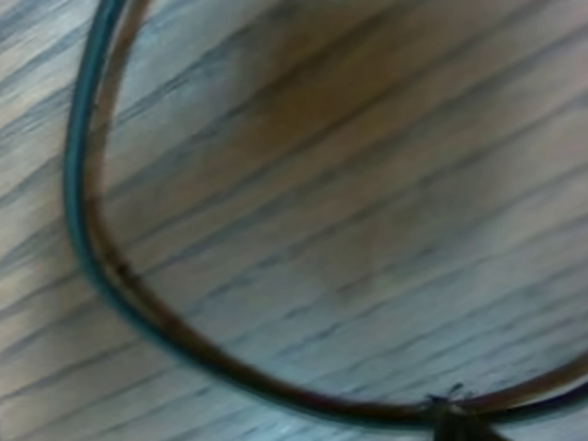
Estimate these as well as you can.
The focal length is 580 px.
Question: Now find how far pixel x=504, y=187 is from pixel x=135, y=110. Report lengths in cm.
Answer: 7.1 centimeters

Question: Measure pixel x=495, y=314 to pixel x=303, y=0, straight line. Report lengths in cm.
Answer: 7.2 centimeters

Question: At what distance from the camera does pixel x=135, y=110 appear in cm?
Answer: 10.8 centimeters

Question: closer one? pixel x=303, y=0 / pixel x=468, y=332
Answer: pixel x=303, y=0

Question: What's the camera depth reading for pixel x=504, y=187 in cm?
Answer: 11.5 centimeters

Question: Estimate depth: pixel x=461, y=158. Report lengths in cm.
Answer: 11.3 centimeters

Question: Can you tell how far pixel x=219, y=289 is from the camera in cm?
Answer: 12.1 centimeters

